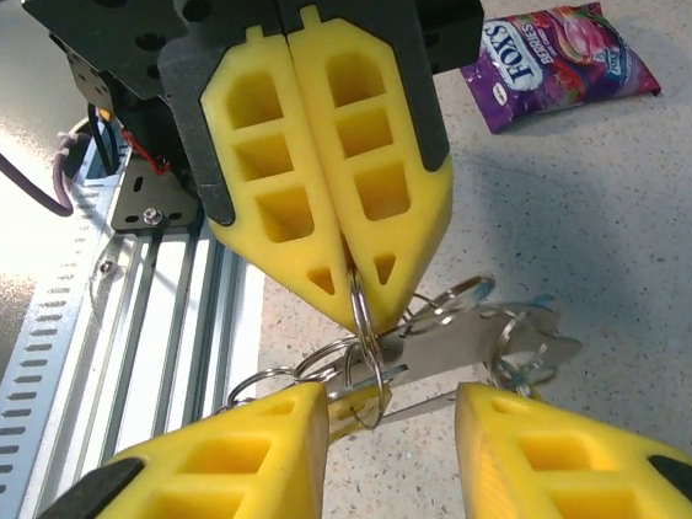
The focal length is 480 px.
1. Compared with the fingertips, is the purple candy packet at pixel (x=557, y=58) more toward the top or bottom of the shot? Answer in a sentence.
The purple candy packet at pixel (x=557, y=58) is closer to the top edge than the fingertips.
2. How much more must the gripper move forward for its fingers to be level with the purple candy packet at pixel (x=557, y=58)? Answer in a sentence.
In the gripper's forward direction, the gap from the tips to the purple candy packet at pixel (x=557, y=58) measures 15.4 in.
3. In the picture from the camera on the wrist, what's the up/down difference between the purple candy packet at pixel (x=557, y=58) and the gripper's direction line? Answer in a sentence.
The end-effector-frame vertical offset from the gripper line to the purple candy packet at pixel (x=557, y=58) comes out to 0.7 in up.
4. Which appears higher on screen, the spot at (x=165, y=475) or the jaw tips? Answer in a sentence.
In the camera image, the jaw tips appear higher than the spot at (x=165, y=475).
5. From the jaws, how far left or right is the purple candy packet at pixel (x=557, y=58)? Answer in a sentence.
Centering the tool tip on the purple candy packet at pixel (x=557, y=58) calls for a sideways translation of 6.0 in to the right.
